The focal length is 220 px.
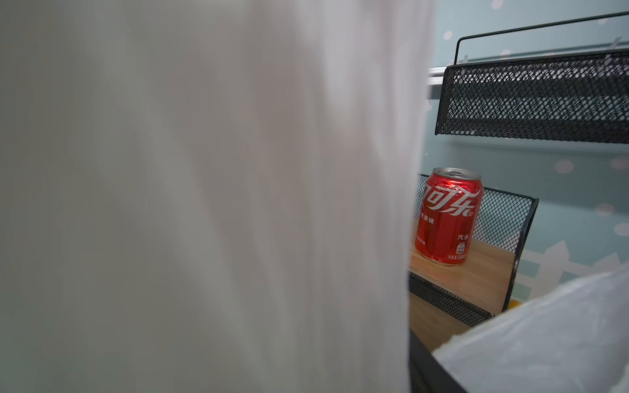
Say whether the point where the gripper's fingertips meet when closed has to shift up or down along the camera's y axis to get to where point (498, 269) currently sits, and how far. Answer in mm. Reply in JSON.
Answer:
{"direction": "down", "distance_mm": 52}

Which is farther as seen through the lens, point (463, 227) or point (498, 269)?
point (498, 269)

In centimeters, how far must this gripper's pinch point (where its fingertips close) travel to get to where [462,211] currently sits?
25.5

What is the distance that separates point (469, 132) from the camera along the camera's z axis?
0.971 ft

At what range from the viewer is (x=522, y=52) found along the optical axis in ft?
1.221

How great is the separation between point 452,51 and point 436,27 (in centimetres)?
5.5

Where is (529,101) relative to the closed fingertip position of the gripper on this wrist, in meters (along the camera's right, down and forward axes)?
(0.259, -0.145, 0.162)

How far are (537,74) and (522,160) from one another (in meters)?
0.222

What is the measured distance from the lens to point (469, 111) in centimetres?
29.1

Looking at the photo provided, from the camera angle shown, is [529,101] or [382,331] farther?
[529,101]

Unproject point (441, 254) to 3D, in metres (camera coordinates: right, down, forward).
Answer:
(0.174, 0.082, 0.290)

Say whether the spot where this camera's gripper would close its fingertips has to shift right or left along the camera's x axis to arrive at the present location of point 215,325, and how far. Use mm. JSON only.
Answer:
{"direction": "left", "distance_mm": 34}

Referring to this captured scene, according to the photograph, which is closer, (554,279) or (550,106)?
(550,106)

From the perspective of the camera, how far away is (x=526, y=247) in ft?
1.389

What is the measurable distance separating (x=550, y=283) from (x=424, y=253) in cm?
32.3

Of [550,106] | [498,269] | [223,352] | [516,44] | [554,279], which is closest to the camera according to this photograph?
[223,352]

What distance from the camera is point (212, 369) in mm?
64

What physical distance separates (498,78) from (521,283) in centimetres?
40.2

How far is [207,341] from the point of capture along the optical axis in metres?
0.078

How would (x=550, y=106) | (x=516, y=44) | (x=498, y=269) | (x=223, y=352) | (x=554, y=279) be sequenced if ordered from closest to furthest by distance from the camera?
(x=223, y=352) → (x=550, y=106) → (x=498, y=269) → (x=516, y=44) → (x=554, y=279)

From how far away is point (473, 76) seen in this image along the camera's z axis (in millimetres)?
273

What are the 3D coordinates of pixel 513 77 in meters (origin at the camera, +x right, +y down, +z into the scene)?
(0.237, -0.120, 0.255)

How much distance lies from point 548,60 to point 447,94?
0.303 feet

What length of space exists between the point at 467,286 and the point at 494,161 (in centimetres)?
28.0

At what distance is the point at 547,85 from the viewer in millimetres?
244

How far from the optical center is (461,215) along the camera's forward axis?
26.8 centimetres

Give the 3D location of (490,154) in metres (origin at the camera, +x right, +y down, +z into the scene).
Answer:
(0.351, -0.060, 0.424)
